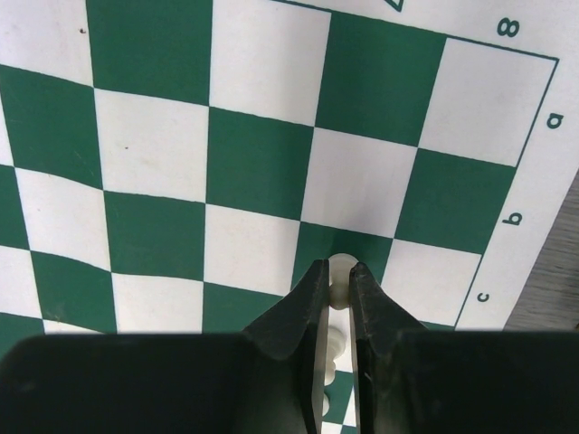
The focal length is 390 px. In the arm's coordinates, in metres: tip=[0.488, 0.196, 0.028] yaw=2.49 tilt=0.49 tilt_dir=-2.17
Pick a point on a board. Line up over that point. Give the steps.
Board: at (218, 140)
Where the gripper would land: (337, 269)
Error right in the picture ≈ -0.043 m
Error up in the picture ≈ 0.048 m
Picture right, in the arm's axes = (cos(yaw), sin(yaw)) = (cos(2.49), sin(2.49)) = (-0.795, 0.606)
Picture up, in the arm's axes = (-sin(yaw), cos(yaw)) = (-0.606, -0.795)
Move = error right × picture right + error up × picture up = -0.043 × (-0.795, 0.606) + 0.048 × (-0.606, -0.795) = (0.005, -0.064) m
New position = tip + move = (0.488, 0.196) + (0.005, -0.064) = (0.493, 0.132) m
Distance to move = √(0.005² + (-0.064)²) = 0.064 m
Lined up before moving (within 0.02 m)? 0.064 ≥ 0.02, so no
